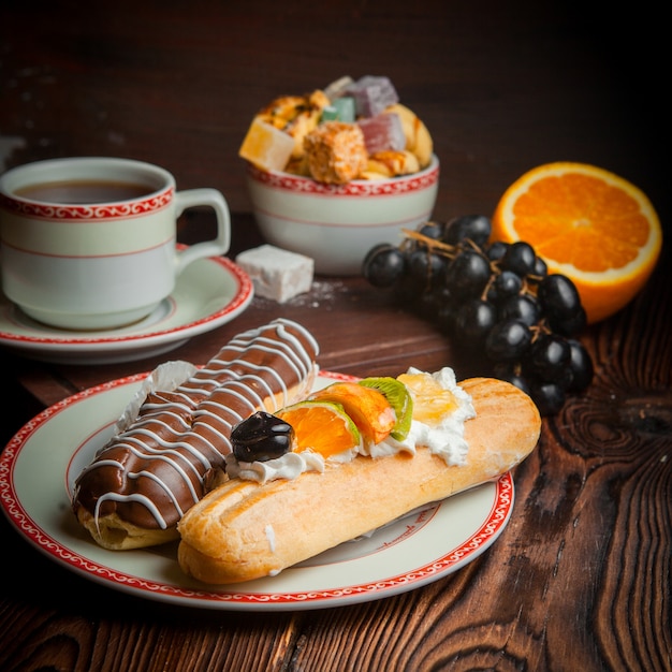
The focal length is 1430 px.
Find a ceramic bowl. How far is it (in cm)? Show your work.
Pixel: (339, 214)
Opposite edges: (256, 218), (432, 209)
Apparent size = sqrt((432 - 256)^2 + (218 - 209)^2) = 176 px
Actual size ≈ 9.2 cm
Depth = focal length * actual size / apparent size = 1430 * 9.2 / 176 = 74.7 cm
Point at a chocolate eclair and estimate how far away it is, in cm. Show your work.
Pixel: (188, 435)
Opposite edges: (87, 529), (300, 325)
Apparent size = sqrt((300 - 87)^2 + (529 - 325)^2) = 295 px
Actual size ≈ 10.6 cm
Depth = focal length * actual size / apparent size = 1430 * 10.6 / 295 = 51.4 cm
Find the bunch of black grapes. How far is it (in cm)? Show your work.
Pixel: (491, 303)
Opposite edges: (381, 243), (592, 378)
Apparent size = sqrt((592 - 381)^2 + (378 - 243)^2) = 250 px
Actual size ≈ 11.7 cm
Depth = focal length * actual size / apparent size = 1430 * 11.7 / 250 = 66.9 cm
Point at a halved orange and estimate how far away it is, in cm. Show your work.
Pixel: (583, 231)
Opposite edges: (514, 181), (647, 276)
Apparent size = sqrt((647 - 514)^2 + (276 - 181)^2) = 163 px
Actual size ≈ 8.3 cm
Depth = focal length * actual size / apparent size = 1430 * 8.3 / 163 = 72.8 cm
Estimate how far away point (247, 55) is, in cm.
92.4
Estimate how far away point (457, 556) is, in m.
0.49
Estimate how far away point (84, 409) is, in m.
0.56
